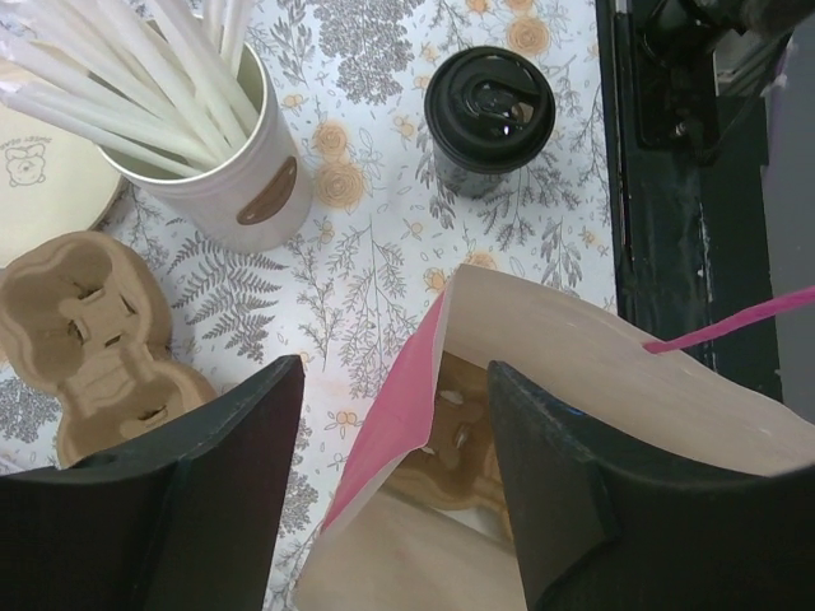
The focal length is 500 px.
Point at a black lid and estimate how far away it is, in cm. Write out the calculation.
Location: (488, 102)
Opposite edges: (425, 109), (554, 109)
Apparent span = 554 − 425 = 129 px
Actual span ≈ 8.5 cm
Distance = focal length × actual span / apparent span = 500 × 8.5 / 129 = 32.9 cm
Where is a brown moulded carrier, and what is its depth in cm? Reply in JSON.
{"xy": [85, 323], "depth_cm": 38.4}
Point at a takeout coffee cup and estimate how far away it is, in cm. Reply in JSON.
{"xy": [250, 203], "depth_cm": 32.7}
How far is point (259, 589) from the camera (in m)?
0.106
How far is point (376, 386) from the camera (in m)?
0.411
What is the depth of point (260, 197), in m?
0.327
